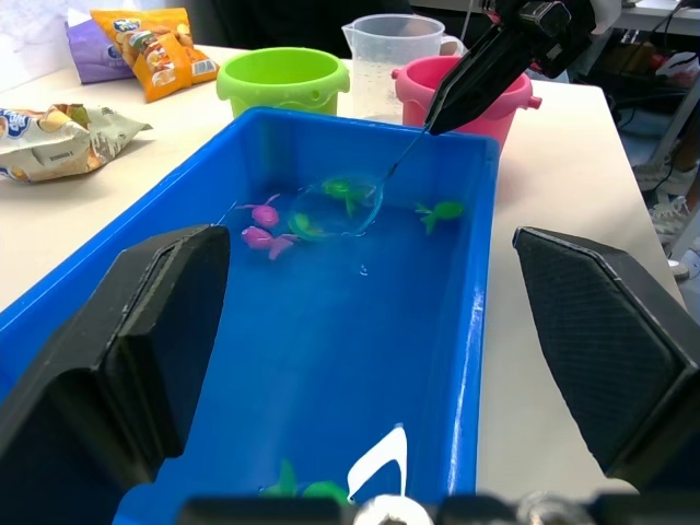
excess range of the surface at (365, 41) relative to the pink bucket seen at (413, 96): 4.1 inches.
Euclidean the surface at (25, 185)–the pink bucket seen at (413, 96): 14.5 inches.
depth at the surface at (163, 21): 23.3 inches.
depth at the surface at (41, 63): 25.3 inches.
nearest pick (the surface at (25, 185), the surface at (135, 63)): The surface at (25, 185).
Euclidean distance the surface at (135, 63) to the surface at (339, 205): 16.4 inches.
